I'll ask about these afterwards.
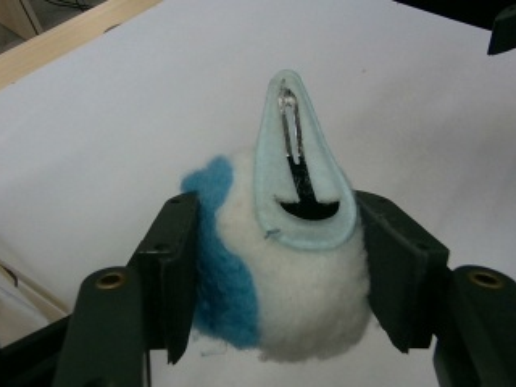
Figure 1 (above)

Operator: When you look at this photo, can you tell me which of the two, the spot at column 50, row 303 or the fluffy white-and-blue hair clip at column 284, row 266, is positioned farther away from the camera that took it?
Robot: The spot at column 50, row 303.
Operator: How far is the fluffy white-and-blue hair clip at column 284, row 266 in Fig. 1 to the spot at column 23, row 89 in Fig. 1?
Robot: 15.8 in.
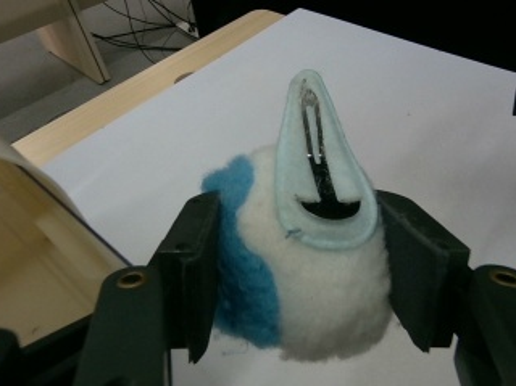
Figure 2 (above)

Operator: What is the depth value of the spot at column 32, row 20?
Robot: 58.7 in.
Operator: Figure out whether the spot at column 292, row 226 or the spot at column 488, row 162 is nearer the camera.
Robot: The spot at column 292, row 226.
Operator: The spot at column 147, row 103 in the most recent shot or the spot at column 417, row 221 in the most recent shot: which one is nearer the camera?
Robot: The spot at column 417, row 221 in the most recent shot.
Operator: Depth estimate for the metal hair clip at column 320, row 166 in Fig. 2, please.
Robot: 3.5 in.
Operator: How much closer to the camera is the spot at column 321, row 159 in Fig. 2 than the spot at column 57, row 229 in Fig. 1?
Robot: 6.9 in.
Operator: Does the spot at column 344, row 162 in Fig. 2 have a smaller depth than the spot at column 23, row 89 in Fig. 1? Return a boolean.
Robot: True
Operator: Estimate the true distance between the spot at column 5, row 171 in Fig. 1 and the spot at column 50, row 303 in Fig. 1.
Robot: 5.6 in.
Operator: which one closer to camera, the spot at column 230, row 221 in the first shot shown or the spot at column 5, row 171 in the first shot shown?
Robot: The spot at column 230, row 221 in the first shot shown.
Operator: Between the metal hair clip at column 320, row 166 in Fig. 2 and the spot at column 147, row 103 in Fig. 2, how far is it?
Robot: 16.9 in.
